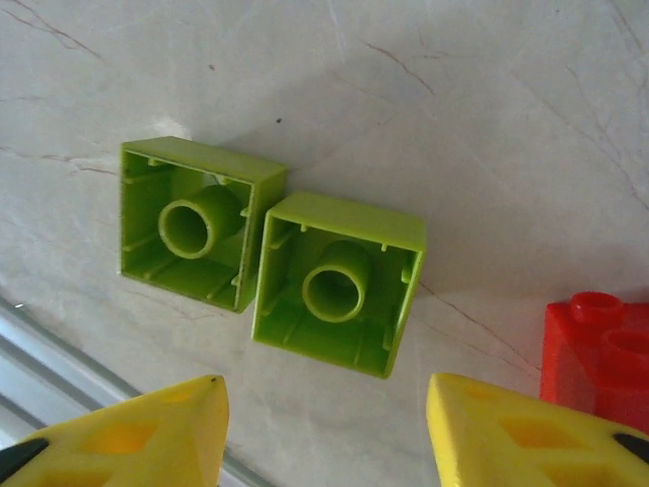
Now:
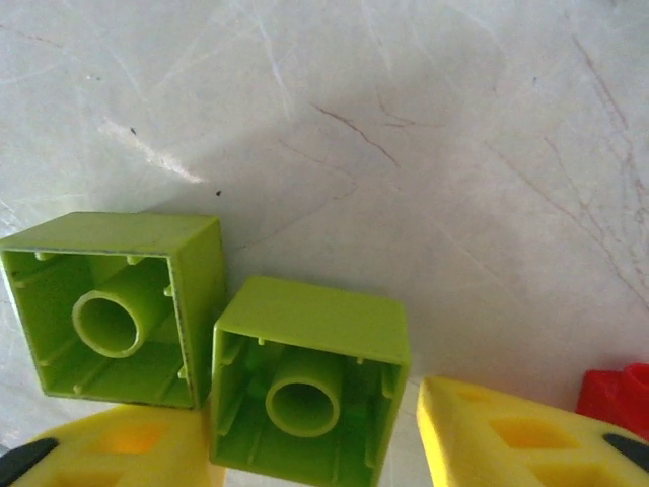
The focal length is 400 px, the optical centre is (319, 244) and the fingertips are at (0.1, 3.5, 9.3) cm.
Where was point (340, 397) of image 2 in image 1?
[365, 289]
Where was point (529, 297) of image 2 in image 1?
[549, 217]
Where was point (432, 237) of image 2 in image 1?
[461, 160]
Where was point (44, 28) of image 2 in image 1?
out of view
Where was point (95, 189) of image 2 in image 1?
[179, 120]
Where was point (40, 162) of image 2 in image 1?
[136, 96]
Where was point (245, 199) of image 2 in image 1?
[302, 126]
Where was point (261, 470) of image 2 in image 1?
[293, 348]
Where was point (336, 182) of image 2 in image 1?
[379, 109]
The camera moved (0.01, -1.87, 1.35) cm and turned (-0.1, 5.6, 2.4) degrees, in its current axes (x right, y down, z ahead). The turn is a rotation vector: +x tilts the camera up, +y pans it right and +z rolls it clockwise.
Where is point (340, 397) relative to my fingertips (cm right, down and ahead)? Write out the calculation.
Match in image 1: (365, 289)
Lens distortion: small
Corrected for the turn = (365, 289) rotated by (0.1, -5.6, -2.4) degrees = (328, 287)
Disparity in y = 287 - 397 = -110 px
Pixels from centre = 287 - 244 = 43 px
Depth = (focal length * move down - pixels from centre * move ahead) / disparity = (400 * (-1.87) - 43 * 1.35) / (-110) = (-748 - 58.05) / (-110) = -806.05 / (-110) = 7.3 cm
Right of the camera = (x - centre x) * depth / focal length = (340 - 319) * 7.3 / 400 = 0.4 cm
Down from the camera = (y - centre y) * depth / focal length = (397 - 244) * 7.3 / 400 = 2.8 cm
Offset = (right, down, depth) - fingertips = (0.4, 2.8, 7.3) - (0.1, 3.5, 9.3) = (0.3, -0.7, -2.0) cm
Would the fingertips close on that exact spot? maybe
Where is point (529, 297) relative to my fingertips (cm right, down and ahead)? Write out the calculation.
Match in image 1: (549, 217)
Lens distortion: small
Corrected for the turn = (549, 217) rotated by (0.1, -5.6, -2.4) degrees = (498, 209)
Disparity in y = 209 - 297 = -88 px
Pixels from centre = 209 - 244 = -35 px
Depth = (focal length * move down - pixels from centre * move ahead) / disparity = (400 * (-1.87) - (-35) * 1.35) / (-88) = (-748 - (-47.25)) / (-88) = -700.75 / (-88) = 8.0 cm
Right of the camera = (x - centre x) * depth / focal length = (529 - 319) * 8.0 / 400 = 4.2 cm
Down from the camera = (y - centre y) * depth / focal length = (297 - 244) * 8.0 / 400 = 1.1 cm
Offset = (right, down, depth) - fingertips = (4.2, 1.1, 8.0) - (0.1, 3.5, 9.3) = (4.1, -2.4, -1.3) cm
Would the fingertips close on that exact spot? no
